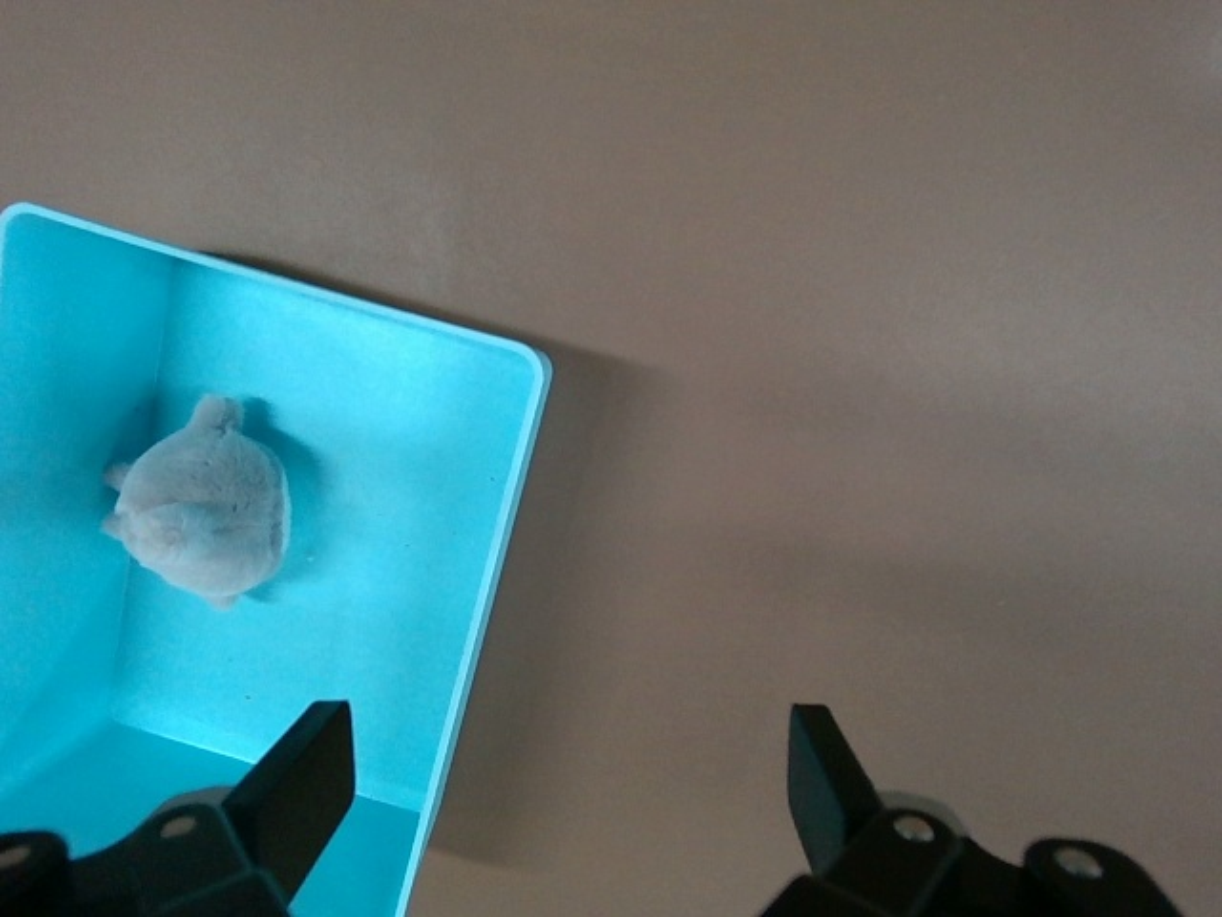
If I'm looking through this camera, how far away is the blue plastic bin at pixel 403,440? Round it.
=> about 0.42 metres
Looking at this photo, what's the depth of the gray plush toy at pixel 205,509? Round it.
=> about 0.36 metres
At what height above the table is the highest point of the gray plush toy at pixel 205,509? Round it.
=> about 0.10 metres
